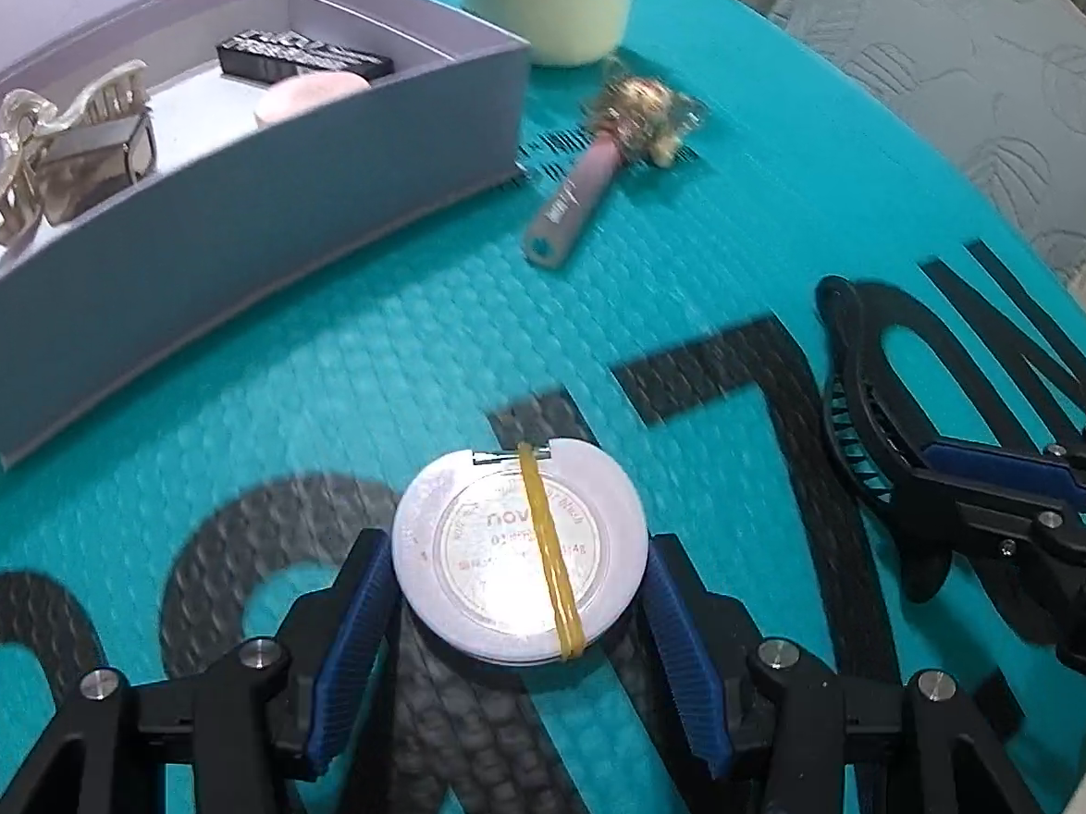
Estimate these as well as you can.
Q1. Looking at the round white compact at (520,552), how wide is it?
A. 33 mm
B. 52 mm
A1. B.

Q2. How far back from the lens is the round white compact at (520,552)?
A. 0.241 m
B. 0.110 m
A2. B.

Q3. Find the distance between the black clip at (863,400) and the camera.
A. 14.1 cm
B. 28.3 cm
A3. A.

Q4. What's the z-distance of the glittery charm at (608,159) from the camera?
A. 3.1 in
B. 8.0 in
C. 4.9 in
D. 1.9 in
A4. B.

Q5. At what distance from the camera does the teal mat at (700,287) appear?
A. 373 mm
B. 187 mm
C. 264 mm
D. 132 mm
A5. B.

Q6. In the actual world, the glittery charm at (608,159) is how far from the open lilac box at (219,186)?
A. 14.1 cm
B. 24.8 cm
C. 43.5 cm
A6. A.

